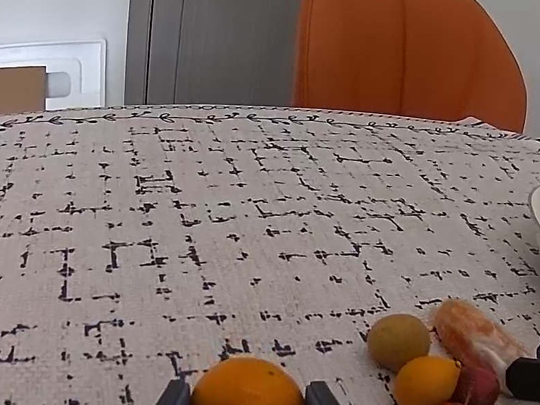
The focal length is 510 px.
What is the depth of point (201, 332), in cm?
21.7
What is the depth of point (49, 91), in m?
1.457
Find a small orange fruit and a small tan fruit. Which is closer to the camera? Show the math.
Small orange fruit: pixel (246, 403), depth ≈ 13.9 cm
Small tan fruit: pixel (398, 339), depth ≈ 20.8 cm
Compare the depths: 13.9 < 20.8
Answer: small orange fruit
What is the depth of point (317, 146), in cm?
39.6
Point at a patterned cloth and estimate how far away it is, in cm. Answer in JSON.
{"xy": [43, 267], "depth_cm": 23.7}
